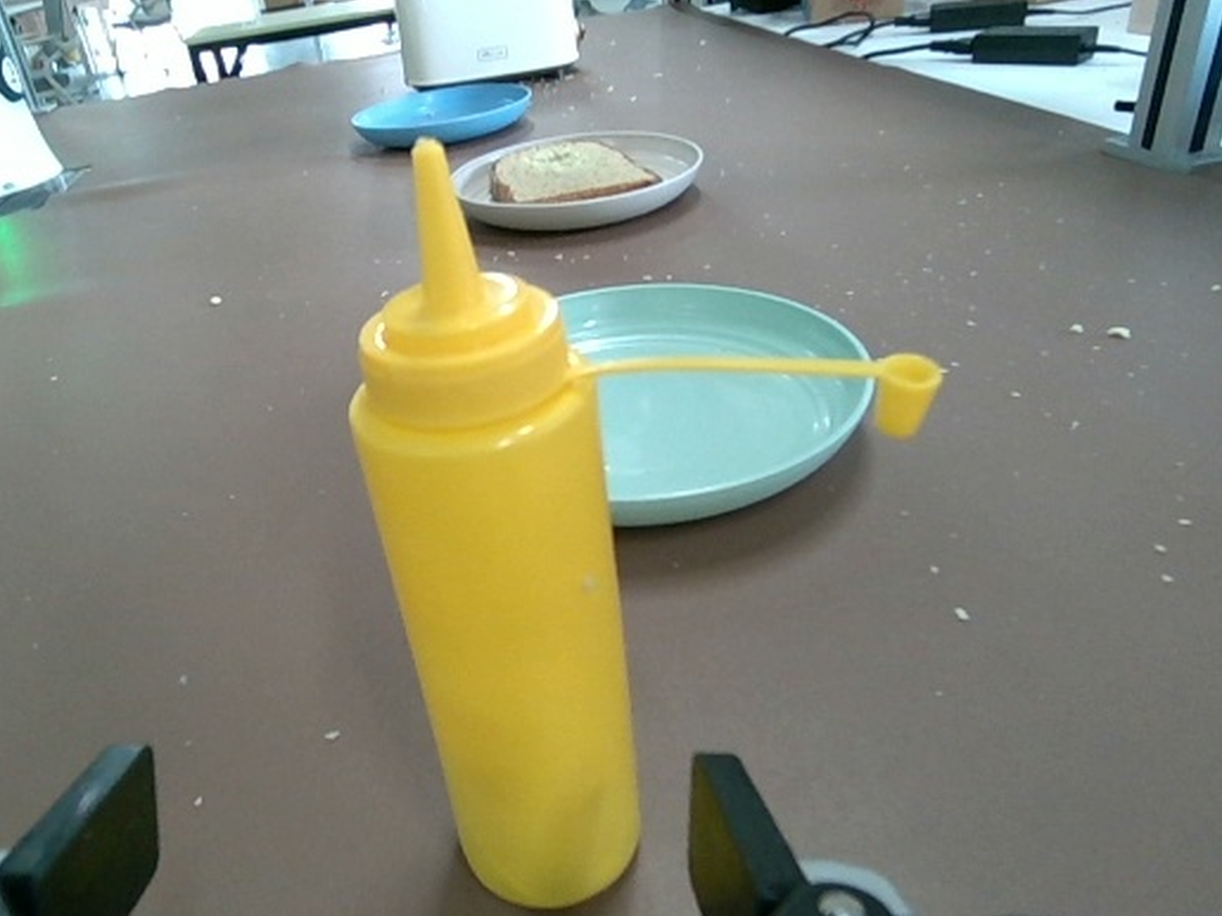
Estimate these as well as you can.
The 3D distance between the blue plate near (701, 444) and the yellow squeeze bottle near (473, 411) comes to 0.242 m.
Along the camera's viewing axis, the yellow squeeze bottle is 0.156 m out.
A gripper closing on the yellow squeeze bottle needs an opening of about 0.044 m.
From the lens, the blue plate near (701, 444) is about 0.380 m away.
